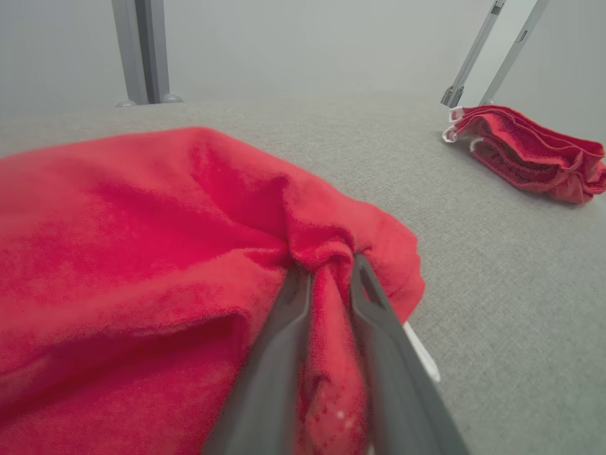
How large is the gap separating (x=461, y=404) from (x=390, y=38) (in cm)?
86.0

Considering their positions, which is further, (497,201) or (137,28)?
(137,28)

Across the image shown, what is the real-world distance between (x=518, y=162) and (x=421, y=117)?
15.0cm

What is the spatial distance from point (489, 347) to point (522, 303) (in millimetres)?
54

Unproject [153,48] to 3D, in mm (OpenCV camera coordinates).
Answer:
(-238, -286, 526)

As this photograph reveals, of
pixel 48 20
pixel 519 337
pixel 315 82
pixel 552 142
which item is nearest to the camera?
pixel 519 337

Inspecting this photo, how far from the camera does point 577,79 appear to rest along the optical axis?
74.4 centimetres

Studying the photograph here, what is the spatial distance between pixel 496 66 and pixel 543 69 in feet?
0.513

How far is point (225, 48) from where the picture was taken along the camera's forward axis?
1.910 feet

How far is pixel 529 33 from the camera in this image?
0.830 m

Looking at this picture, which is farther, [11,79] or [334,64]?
[334,64]

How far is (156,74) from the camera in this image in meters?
0.554

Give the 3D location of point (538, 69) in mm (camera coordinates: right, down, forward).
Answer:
(680, -461, 826)

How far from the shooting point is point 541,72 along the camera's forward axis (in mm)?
821

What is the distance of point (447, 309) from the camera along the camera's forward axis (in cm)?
16.5

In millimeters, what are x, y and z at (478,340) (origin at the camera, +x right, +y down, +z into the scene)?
(96, 62, 157)

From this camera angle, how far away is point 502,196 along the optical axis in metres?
0.276

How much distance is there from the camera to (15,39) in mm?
416

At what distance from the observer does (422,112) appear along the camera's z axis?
1.368ft

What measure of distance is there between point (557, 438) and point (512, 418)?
0.089 ft

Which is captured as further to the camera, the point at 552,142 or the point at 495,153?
the point at 495,153

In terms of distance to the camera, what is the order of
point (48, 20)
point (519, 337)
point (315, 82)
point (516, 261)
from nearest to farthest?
point (519, 337)
point (516, 261)
point (48, 20)
point (315, 82)

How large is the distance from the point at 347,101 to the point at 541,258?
0.888 ft
